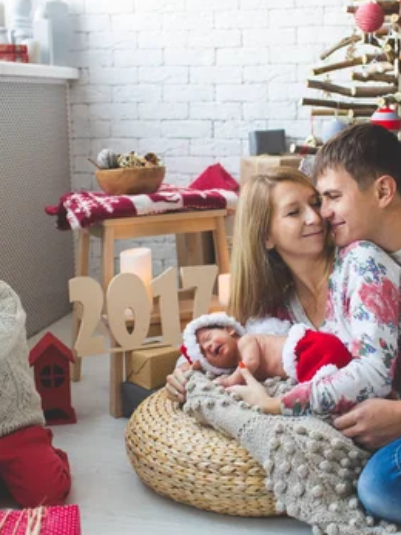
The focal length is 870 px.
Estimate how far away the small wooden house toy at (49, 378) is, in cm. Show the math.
Opposite edges: (50, 331), (53, 424)
True span ≈ 27.3 cm
Span in pixels = √((53 − 50)² + (424 − 331)²) = 93 px
Depth = focal length × true span / span in pixels = 870 × 27.3 / 93 = 255.4 cm
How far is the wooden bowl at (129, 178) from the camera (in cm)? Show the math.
Opposite edges: (96, 181), (164, 178)
True span ≈ 22.9 cm
Span in pixels = √((164 − 96)² + (181 − 178)²) = 68 px
Depth = focal length × true span / span in pixels = 870 × 22.9 / 68 = 293.0 cm
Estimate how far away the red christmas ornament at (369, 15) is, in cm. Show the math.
Opposite edges: (369, 0), (369, 34)
True span ≈ 10.2 cm
Span in pixels = 34 − 0 = 34 px
Depth = focal length × true span / span in pixels = 870 × 10.2 / 34 = 261.0 cm
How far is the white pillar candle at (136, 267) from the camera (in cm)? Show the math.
Opposite edges: (148, 247), (148, 291)
True span ≈ 13.8 cm
Span in pixels = 291 − 247 = 44 px
Depth = focal length × true span / span in pixels = 870 × 13.8 / 44 = 272.9 cm
